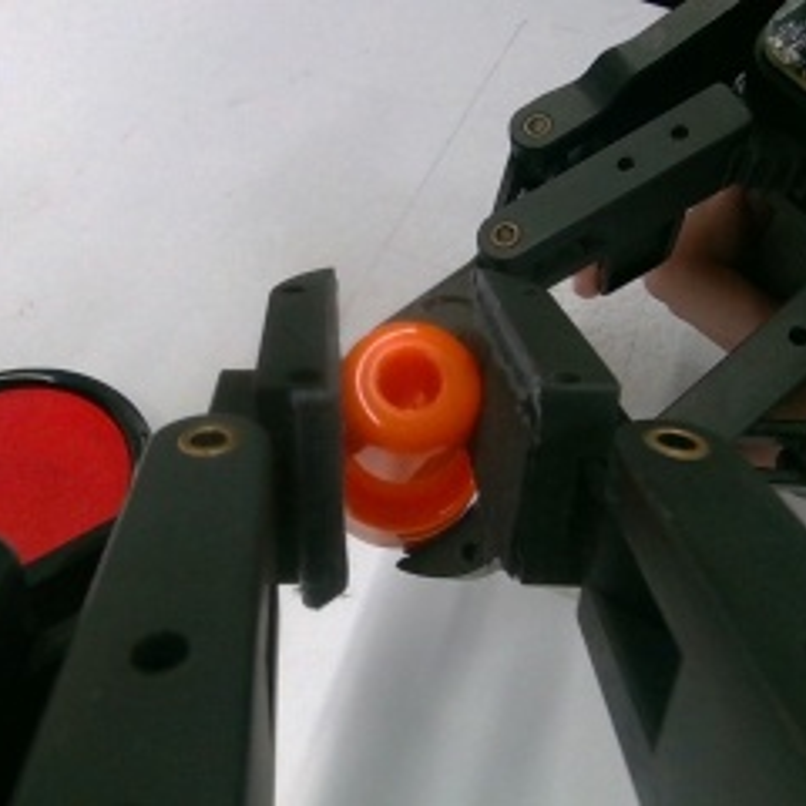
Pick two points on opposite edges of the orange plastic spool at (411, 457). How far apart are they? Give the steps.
Physical span ≈ 3.1 cm
Edge pixels: (411, 324), (411, 542)
Apparent span = 542 − 324 = 218 px
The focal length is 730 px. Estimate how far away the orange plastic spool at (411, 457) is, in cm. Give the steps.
Depth = focal length × physical span / apparent span = 730 × 3.1 / 218 = 10.4 cm
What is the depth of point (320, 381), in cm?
8.2
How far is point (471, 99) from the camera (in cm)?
31.7
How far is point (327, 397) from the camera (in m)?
0.081
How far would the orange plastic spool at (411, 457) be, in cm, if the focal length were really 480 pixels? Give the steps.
Depth = focal length × physical span / apparent span = 480 × 3.1 / 218 = 6.8 cm
